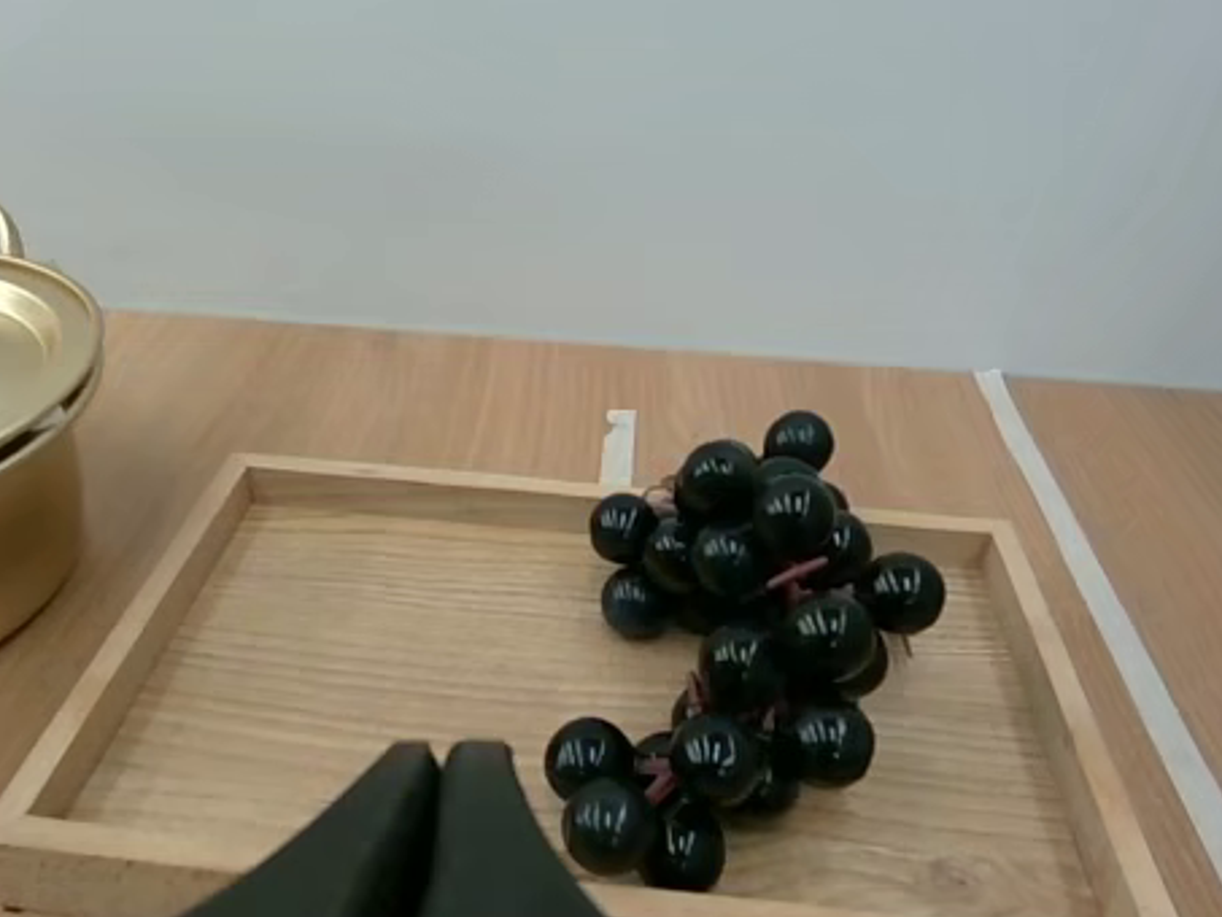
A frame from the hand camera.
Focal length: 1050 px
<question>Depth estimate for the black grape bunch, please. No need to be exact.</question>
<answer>25 centimetres</answer>
